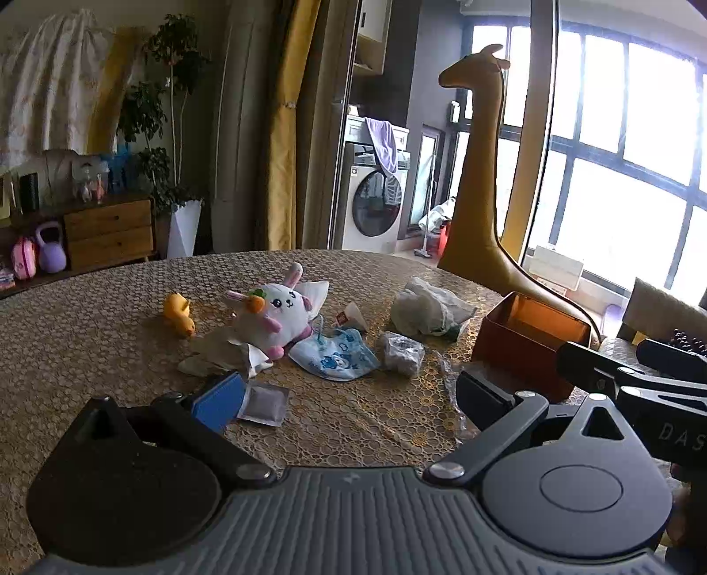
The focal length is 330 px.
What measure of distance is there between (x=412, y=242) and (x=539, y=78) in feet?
6.33

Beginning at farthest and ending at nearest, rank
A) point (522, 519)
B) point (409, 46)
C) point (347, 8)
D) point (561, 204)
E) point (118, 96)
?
point (561, 204) → point (409, 46) → point (347, 8) → point (118, 96) → point (522, 519)

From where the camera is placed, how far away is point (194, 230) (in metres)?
1.76

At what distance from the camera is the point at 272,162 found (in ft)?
5.36

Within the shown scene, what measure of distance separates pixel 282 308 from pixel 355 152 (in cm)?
170.6

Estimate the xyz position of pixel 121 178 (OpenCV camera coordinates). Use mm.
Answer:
(-1324, -665, 1497)

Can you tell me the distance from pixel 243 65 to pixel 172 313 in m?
1.62

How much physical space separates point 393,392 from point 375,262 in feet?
1.58

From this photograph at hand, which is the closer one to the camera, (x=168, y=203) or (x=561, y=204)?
(x=168, y=203)

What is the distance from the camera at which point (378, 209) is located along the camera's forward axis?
223.9 centimetres

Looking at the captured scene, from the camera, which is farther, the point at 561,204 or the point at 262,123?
the point at 561,204

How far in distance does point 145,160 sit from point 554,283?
2.79 meters

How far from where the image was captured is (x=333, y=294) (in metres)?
0.64

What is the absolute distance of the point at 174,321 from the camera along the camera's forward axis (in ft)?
1.49

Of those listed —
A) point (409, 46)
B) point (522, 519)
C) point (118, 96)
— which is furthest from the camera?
point (409, 46)

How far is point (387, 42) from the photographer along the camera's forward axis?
2.06 meters

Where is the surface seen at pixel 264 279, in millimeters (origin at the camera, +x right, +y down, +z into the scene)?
(-176, -30, 665)

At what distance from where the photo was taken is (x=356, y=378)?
0.42 m

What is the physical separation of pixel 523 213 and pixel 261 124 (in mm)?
1406

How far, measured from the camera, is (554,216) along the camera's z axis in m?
2.26

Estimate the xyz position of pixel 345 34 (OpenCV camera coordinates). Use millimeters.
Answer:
(-27, -1416, 1400)

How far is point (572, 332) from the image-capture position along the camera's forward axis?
52.7 cm

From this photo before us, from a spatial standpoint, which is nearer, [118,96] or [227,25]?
[118,96]
